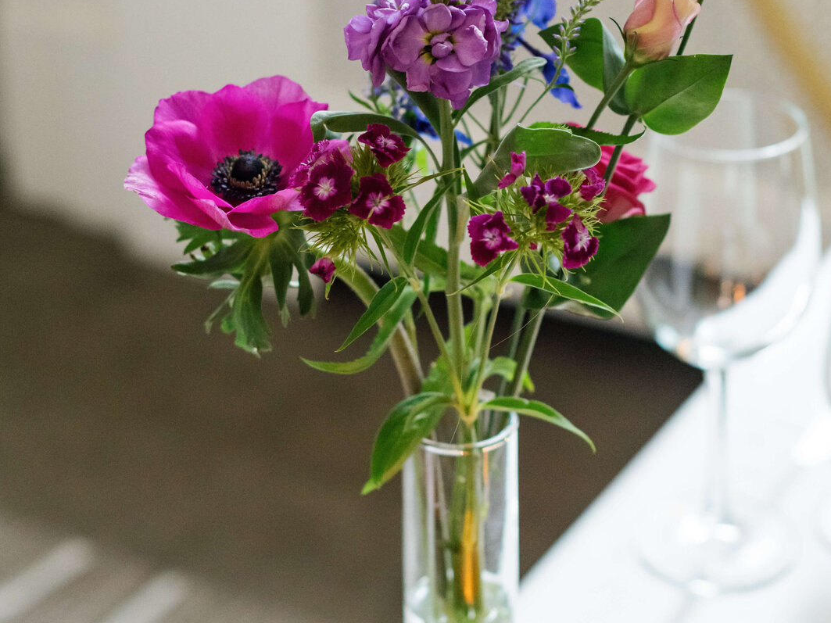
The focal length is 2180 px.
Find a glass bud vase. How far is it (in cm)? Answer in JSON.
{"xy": [455, 596], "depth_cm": 80.8}
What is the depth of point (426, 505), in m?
0.798
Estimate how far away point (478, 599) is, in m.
0.811
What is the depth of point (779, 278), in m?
0.954
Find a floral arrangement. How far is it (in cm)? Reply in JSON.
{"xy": [470, 145], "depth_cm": 74.5}
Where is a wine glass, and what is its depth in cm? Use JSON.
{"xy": [728, 308], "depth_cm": 95.7}
